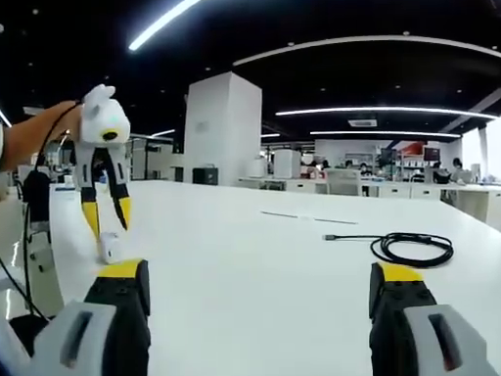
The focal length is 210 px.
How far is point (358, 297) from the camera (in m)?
0.185
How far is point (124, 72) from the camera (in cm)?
305.2
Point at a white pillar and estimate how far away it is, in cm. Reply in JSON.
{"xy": [222, 122], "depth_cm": 340.7}
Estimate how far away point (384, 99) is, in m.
4.008
